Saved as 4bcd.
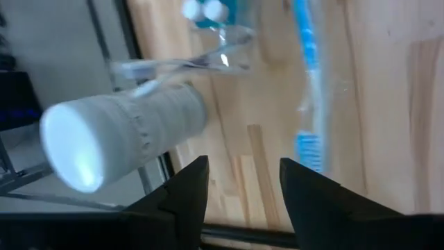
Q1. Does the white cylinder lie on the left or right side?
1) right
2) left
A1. 2) left

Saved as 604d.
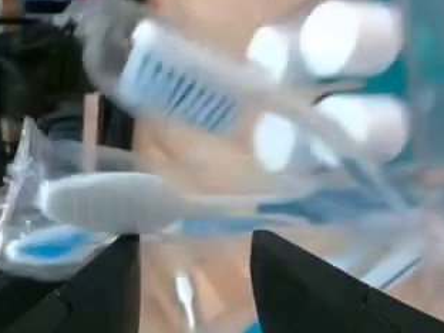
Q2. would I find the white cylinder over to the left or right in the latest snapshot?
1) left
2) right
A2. 2) right

